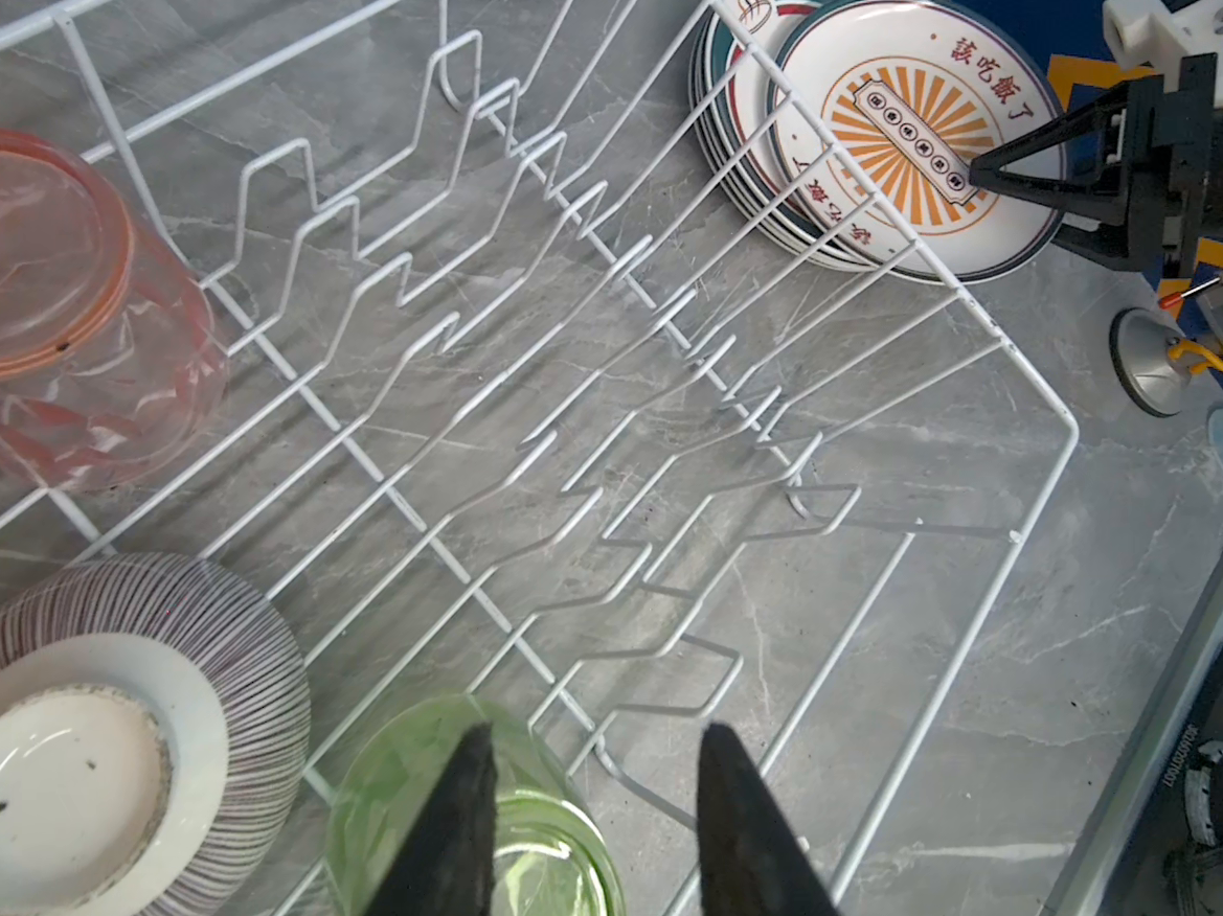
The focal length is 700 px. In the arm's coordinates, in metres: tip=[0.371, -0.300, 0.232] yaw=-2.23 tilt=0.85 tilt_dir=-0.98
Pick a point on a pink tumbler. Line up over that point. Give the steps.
Pink tumbler: at (35, 315)
Going straight down, the gripper lands at: (410, 674)
Error right in the image ≈ -0.110 m
Error up in the image ≈ 0.086 m
Image right, in the arm's axes = (cos(yaw), sin(yaw)) = (cos(-2.23), sin(-2.23)) = (-0.612, -0.790)
Image up, in the arm's axes = (-sin(yaw), cos(yaw)) = (0.790, -0.612)
Move = error right × image right + error up × image up = -0.110 × (-0.612, -0.790) + 0.086 × (0.790, -0.612) = (0.135, 0.034) m
Target = tip + move = (0.371, -0.300) + (0.135, 0.034) = (0.506, -0.266) m
Length of the move = √(0.135² + 0.034²) = 0.139 m
Lined up before moving (within 0.02 m)? 0.139 ≥ 0.02, so no
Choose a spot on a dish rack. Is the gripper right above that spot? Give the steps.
Dish rack: at (572, 419)
Going straight down, the gripper lands at: (410, 674)
Error right in the image ≈ 0.067 m
Error up in the image ≈ 0.104 m
Image right, in the arm's axes = (cos(yaw), sin(yaw)) = (cos(-2.23), sin(-2.23)) = (-0.612, -0.790)
Image up, in the arm's axes = (-sin(yaw), cos(yaw)) = (0.790, -0.612)
Move = error right × image right + error up × image up = 0.067 × (-0.612, -0.790) + 0.104 × (0.790, -0.612) = (0.041, -0.117) m
Target = tip + move = (0.371, -0.300) + (0.041, -0.117) = (0.412, -0.417) m
Length of the move = √(0.041² + (-0.117)²) = 0.124 m
Lined up (within 0.02 m)? 0.124 ≥ 0.02, so no
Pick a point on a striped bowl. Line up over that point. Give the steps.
Striped bowl: at (167, 598)
Going straight down, the gripper lands at: (410, 674)
Error right in the image ≈ -0.080 m
Error up in the image ≈ 0.025 m
Image right, in the arm's axes = (cos(yaw), sin(yaw)) = (cos(-2.23), sin(-2.23)) = (-0.612, -0.790)
Image up, in the arm's axes = (-sin(yaw), cos(yaw)) = (0.790, -0.612)
Move = error right × image right + error up × image up = -0.080 × (-0.612, -0.790) + 0.025 × (0.790, -0.612) = (0.069, 0.048) m
Target = tip + move = (0.371, -0.300) + (0.069, 0.048) = (0.440, -0.252) m
Length of the move = √(0.069² + 0.048²) = 0.084 m
Lined up before moving (within 0.02 m)? 0.084 ≥ 0.02, so no
